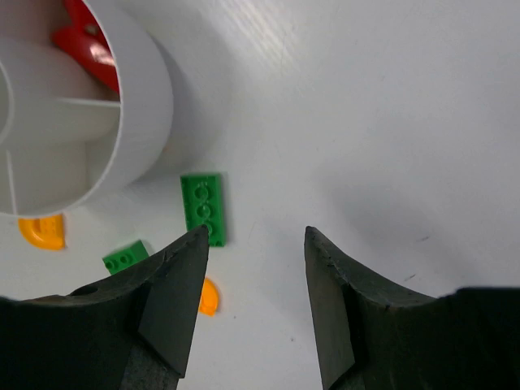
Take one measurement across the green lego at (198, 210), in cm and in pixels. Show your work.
Real size ~ 3.2 cm
Opposite edges: (184, 212), (221, 209)
Size in pixels = sqrt((221 - 184)**2 + (212 - 209)**2) = 37 px
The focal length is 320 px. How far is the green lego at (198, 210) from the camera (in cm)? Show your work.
Distance from the camera = focal length * real size / size in pixels = 320 * 3.2 / 37 = 27.7 cm
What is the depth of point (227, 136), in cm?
26.3
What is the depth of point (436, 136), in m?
0.24
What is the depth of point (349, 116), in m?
0.25
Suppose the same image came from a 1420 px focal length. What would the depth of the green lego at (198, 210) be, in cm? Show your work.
Distance from the camera = focal length * real size / size in pixels = 1420 * 3.2 / 37 = 122.8 cm
